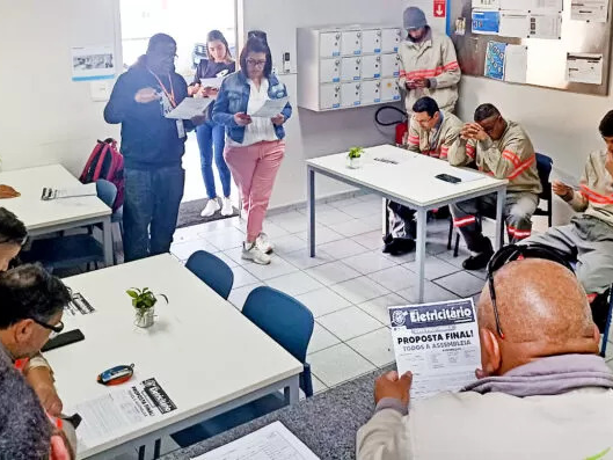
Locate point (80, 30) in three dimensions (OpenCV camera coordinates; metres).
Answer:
(-1.69, -1.49, 5.75)

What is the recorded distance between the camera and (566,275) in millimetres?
1718

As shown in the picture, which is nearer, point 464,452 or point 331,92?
point 464,452

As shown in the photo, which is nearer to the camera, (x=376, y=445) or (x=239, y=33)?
(x=376, y=445)

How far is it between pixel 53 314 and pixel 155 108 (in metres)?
2.79

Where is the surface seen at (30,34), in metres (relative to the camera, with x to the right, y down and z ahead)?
(-2.00, -1.42, 5.57)

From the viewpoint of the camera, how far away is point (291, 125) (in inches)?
280

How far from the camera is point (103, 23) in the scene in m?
5.84

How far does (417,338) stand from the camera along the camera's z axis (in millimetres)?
1913

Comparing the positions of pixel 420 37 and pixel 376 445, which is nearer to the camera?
pixel 376 445

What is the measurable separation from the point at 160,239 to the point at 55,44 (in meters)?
1.64

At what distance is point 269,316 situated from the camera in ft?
11.1

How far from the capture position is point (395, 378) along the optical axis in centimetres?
188

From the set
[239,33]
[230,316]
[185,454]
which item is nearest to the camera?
[185,454]

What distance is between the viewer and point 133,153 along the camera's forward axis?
17.1 feet

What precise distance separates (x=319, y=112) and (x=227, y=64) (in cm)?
103

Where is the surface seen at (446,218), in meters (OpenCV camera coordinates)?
(1.24, -0.10, 6.84)

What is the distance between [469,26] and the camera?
6729mm

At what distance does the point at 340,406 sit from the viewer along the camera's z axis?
216 centimetres

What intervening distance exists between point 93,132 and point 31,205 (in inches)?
50.2

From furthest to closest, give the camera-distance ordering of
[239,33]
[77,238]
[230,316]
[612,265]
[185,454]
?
[239,33] > [77,238] > [612,265] > [230,316] > [185,454]

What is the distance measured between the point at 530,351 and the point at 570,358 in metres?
0.08

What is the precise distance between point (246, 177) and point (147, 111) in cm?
112
